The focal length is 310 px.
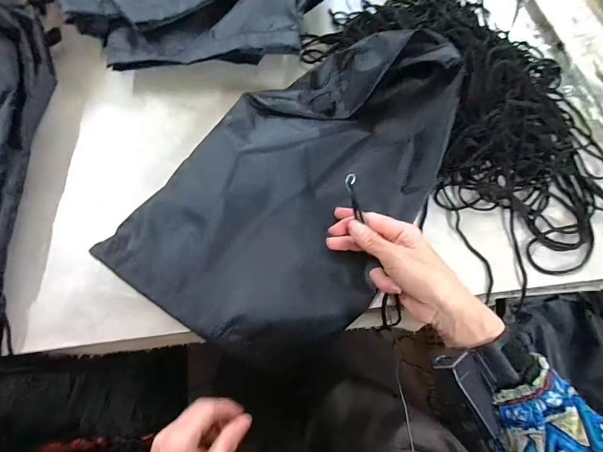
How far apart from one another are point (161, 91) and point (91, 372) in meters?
0.598

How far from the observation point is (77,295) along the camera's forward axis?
0.326 m

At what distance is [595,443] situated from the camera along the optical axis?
229 millimetres

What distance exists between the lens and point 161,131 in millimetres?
418

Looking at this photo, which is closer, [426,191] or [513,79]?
[426,191]

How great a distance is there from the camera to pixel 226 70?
1.470 ft

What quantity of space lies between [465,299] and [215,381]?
0.379 metres

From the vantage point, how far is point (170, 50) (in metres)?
0.433

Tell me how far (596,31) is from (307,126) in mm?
471

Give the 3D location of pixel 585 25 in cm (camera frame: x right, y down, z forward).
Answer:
(43.0, -30.5, 48.8)

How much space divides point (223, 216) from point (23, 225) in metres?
0.233

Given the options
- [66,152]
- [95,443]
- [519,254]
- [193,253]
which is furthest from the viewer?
[95,443]

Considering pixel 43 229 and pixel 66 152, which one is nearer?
pixel 43 229

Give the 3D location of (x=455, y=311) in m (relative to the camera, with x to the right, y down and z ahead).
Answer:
(0.130, 0.073, 0.266)

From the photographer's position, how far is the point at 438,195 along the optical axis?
387 millimetres

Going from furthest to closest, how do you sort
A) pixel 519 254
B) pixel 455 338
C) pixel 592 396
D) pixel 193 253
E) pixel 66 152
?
pixel 592 396
pixel 66 152
pixel 519 254
pixel 193 253
pixel 455 338

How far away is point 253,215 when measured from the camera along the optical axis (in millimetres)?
347

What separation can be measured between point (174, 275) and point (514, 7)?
2.168 ft

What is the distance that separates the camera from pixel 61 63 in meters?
0.443

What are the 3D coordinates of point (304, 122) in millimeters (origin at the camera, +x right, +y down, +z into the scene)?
(4, -136, 406)

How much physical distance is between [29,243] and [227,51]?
0.345 m

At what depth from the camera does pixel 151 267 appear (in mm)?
310

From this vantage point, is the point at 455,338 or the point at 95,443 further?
the point at 95,443
